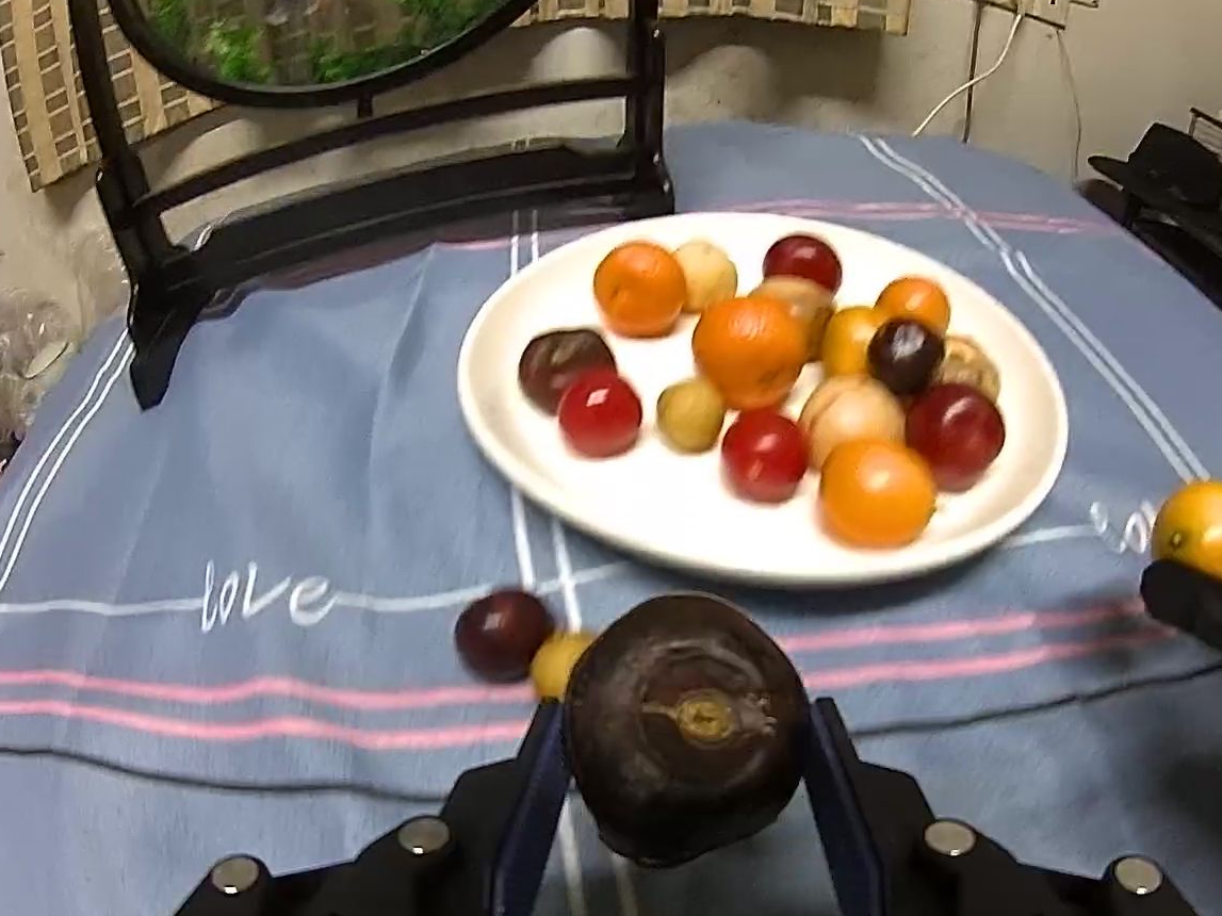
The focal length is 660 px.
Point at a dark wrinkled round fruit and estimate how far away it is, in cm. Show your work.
Pixel: (686, 707)
Edges: (639, 606), (732, 841)
Apparent span = sqrt((732 - 639)**2 + (841 - 606)**2) = 253 px
Real span ~ 4.4 cm
Depth = focal length * real span / apparent span = 660 * 4.4 / 253 = 11.5 cm
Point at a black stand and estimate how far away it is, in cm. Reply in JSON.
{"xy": [616, 179], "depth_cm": 37.3}
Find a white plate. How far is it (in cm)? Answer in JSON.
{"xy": [663, 506], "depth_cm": 23.2}
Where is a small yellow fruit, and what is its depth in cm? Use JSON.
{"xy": [1207, 525], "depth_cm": 13.4}
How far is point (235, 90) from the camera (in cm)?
24.0
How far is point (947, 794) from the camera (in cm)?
17.2
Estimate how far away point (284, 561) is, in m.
0.215
